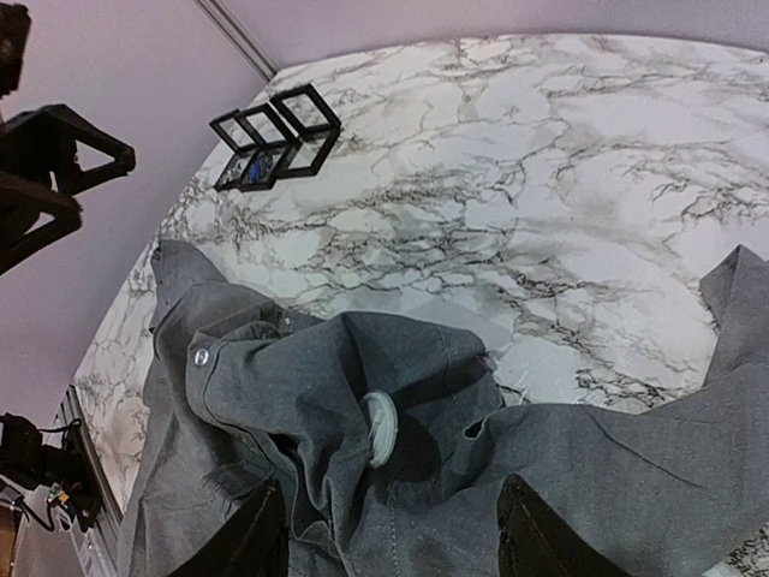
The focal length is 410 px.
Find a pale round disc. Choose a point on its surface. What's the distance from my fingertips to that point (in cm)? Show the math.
Where the fingertips would meet: pixel (391, 498), depth ≈ 9.3 cm
Pale round disc: pixel (381, 426), depth ≈ 19.6 cm
Ahead = object depth - fingertip depth = 19.6 - 9.3 = 10.3 cm
Right of the fingertips ≈ -0.4 cm
Down from the fingertips ≈ 1.6 cm
Straight-line distance = sqrt(ahead^2 + right^2 + down^2) = sqrt(10.3^2 + (-0.4)^2 + 1.6^2) = 10.4 cm
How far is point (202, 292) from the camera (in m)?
0.39
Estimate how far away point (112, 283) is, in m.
0.62
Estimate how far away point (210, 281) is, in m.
0.41
